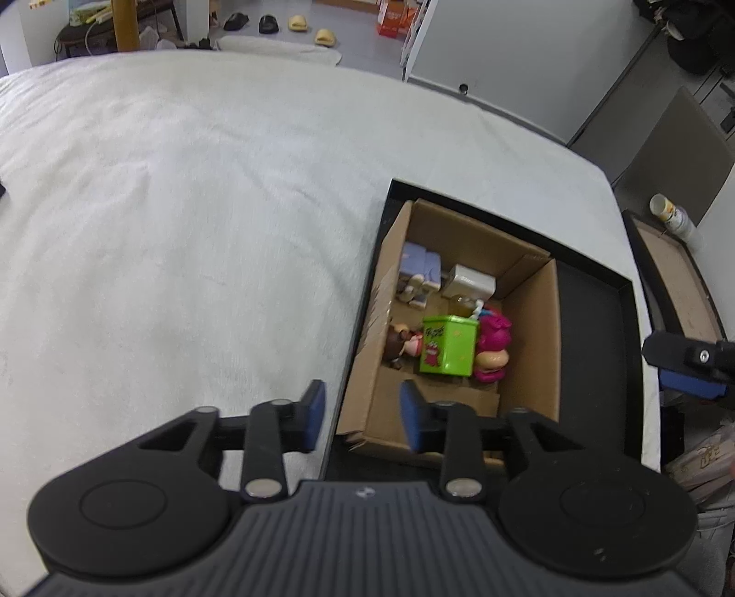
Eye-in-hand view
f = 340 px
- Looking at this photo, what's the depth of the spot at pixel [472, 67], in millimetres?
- 1214 millimetres.
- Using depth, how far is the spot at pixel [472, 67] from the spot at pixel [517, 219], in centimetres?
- 125.3 centimetres.
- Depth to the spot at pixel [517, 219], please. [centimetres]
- 45.6 centimetres.
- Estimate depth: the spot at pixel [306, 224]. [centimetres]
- 36.1 centimetres.
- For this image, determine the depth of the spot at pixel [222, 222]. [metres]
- 0.340 metres.
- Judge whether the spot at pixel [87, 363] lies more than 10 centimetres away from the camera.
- Yes.
